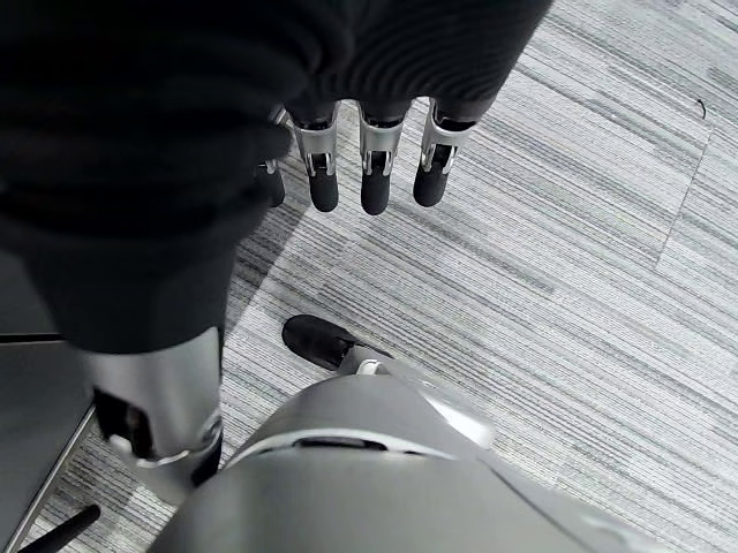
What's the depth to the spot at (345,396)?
Somewhere near 150 millimeters.

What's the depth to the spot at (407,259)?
Somewhere near 572 millimeters.

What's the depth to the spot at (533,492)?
Somewhere near 115 millimeters.

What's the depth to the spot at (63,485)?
Somewhere near 508 millimeters.

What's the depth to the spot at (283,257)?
Somewhere near 564 millimeters.

